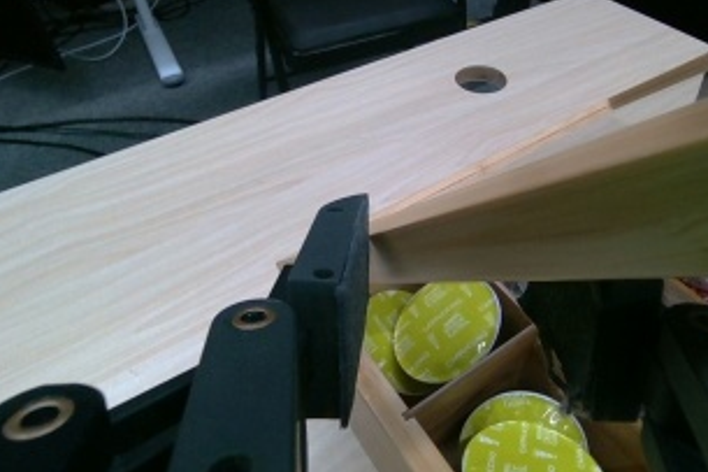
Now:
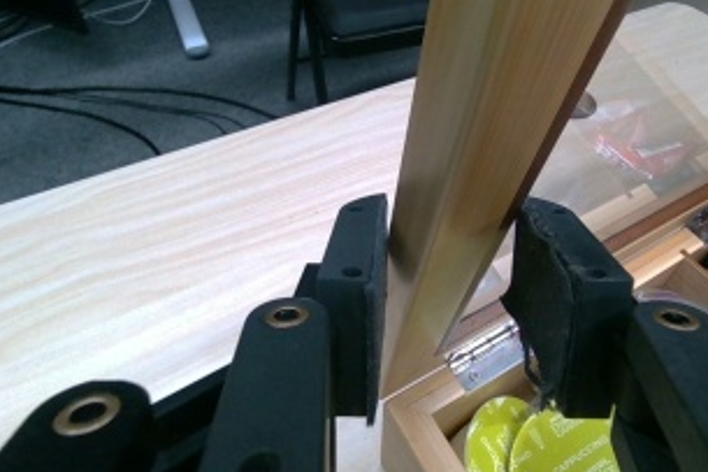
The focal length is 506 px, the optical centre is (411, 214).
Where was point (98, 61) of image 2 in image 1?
[77, 96]
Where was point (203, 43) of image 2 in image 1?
[177, 71]
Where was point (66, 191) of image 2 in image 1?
[45, 182]
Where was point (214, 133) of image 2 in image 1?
hidden
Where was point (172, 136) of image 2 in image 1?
hidden
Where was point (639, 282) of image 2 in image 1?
hidden
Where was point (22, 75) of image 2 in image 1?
[3, 114]
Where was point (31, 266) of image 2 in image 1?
[17, 240]
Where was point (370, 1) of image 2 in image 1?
[327, 17]
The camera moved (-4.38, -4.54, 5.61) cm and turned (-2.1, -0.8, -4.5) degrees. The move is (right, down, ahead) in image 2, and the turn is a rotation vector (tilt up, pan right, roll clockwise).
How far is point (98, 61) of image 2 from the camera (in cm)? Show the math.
Same point in image 1: (77, 96)
Lens distortion: small
Without the rotation = (77, 96) rotated by (2.1, 0.8, 4.5) degrees = (95, 52)
Shift in y = 52 - 61 = -9 px, too small to triangulate
Depth: about 147.0 cm
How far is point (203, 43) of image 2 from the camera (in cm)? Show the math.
Same point in image 1: (177, 71)
Lens distortion: small
Without the rotation = (177, 71) rotated by (2.1, 0.8, 4.5) degrees = (196, 34)
Shift in y = 34 - 43 = -9 px, too small to triangulate
Depth: about 151.7 cm
